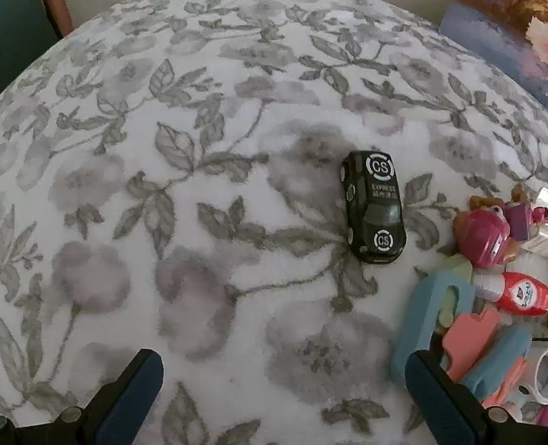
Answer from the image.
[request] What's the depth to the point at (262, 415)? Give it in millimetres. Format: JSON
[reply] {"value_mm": 128}
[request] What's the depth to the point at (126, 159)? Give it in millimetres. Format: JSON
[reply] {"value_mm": 199}
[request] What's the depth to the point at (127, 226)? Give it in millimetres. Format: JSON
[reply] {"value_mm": 175}
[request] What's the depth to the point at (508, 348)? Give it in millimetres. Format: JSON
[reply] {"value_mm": 112}
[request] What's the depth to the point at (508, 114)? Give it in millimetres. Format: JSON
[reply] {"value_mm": 246}
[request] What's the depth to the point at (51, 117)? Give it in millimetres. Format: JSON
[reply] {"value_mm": 232}
